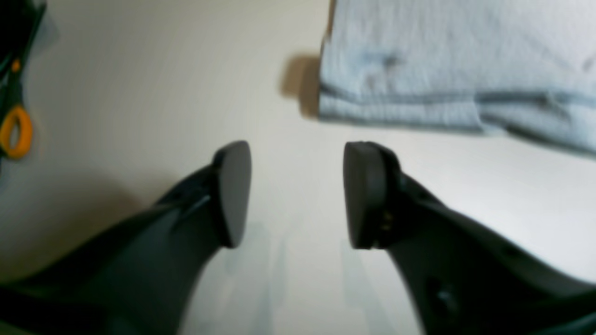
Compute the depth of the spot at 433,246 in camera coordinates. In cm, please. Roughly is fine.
About 7 cm.
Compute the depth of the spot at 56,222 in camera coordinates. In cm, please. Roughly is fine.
About 21 cm.
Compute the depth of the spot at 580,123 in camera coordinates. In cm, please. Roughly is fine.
About 23 cm.
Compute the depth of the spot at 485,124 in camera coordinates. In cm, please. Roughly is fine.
About 23 cm.
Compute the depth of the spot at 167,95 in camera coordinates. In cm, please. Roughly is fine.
About 25 cm.
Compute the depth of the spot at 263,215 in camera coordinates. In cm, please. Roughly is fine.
About 22 cm.
